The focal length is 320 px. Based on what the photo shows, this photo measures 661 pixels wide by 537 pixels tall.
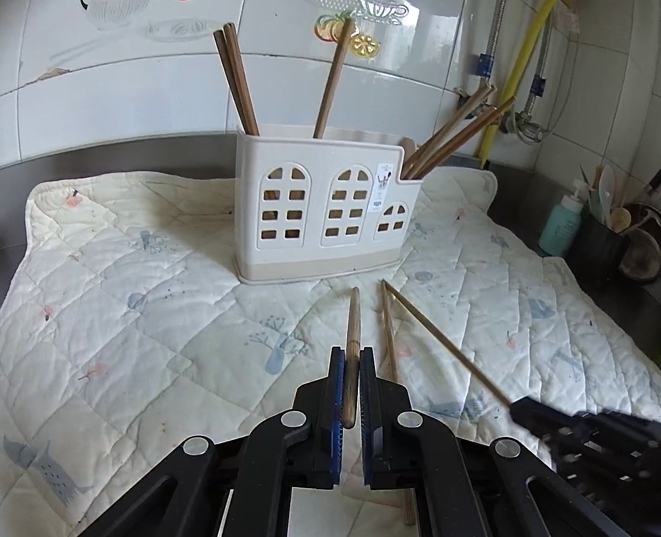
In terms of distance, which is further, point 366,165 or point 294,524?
point 366,165

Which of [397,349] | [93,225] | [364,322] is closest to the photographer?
[397,349]

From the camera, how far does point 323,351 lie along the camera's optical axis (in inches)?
9.63

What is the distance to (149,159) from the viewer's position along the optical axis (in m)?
0.339

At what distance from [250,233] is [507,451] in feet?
0.850

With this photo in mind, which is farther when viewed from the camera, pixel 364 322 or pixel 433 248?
pixel 433 248

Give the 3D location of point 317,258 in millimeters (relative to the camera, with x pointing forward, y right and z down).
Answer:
(315, -13, -10)

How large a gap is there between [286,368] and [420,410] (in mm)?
104

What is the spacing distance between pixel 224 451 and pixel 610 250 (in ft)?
2.038

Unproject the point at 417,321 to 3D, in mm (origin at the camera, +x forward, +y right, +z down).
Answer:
(290, 83, 50)

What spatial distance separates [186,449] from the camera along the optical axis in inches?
2.49

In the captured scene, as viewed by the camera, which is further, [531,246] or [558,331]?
[531,246]

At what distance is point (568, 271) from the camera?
0.408m

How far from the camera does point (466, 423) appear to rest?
19.8 cm

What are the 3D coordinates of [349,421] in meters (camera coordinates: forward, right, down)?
(0.106, 0.006, 0.056)

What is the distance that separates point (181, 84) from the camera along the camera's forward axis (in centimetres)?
32.0

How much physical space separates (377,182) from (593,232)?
45.0cm

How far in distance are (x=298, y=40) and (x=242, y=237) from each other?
0.277 m

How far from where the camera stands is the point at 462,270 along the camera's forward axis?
0.385 meters

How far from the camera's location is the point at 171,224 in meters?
0.370

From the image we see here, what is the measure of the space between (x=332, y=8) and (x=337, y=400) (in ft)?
1.474

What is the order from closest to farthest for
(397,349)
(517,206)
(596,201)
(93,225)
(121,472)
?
(121,472) < (397,349) < (93,225) < (596,201) < (517,206)

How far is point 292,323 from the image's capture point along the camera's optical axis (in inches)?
10.48
